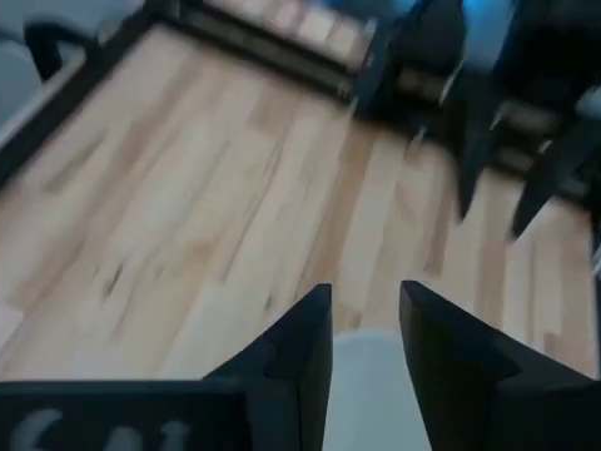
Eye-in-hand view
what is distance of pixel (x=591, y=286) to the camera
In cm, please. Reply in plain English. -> 55.1 centimetres or so.
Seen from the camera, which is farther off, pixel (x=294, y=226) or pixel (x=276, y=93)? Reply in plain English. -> I'd go with pixel (x=276, y=93).
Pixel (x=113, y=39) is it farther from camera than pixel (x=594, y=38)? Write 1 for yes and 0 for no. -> 1
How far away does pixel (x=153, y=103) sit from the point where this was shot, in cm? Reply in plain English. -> Somewhere near 53.7 centimetres.
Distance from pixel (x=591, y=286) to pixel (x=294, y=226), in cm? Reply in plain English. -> That's roughly 43.7 centimetres.
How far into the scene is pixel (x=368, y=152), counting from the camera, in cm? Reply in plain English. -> The depth is 57.6 centimetres.
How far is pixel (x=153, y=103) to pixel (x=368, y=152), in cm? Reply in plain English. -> approx 29.5 centimetres
